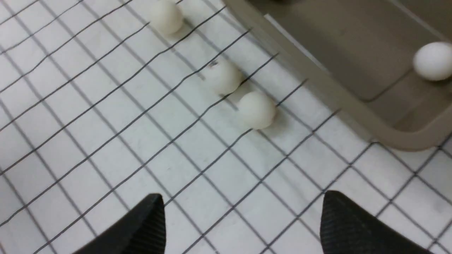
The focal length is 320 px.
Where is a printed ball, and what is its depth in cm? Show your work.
Location: (222, 76)
Edge pixels: (209, 62), (235, 90)
Apparent size = sqrt((235 - 209)^2 + (90 - 62)^2) = 38 px
True size ≈ 4.0 cm
Distance from the camera = focal length * true size / apparent size = 320 * 4.0 / 38 = 33.7 cm
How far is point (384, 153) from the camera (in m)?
0.33
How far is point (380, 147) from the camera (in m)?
0.33
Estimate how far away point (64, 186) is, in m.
0.34
